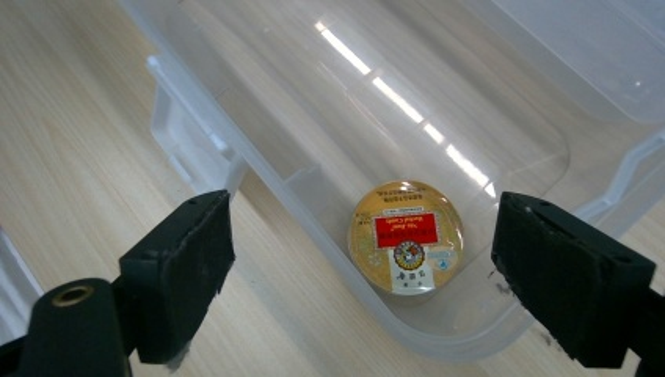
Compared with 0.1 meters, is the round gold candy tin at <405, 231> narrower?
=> Yes.
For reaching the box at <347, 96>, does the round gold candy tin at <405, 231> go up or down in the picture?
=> up
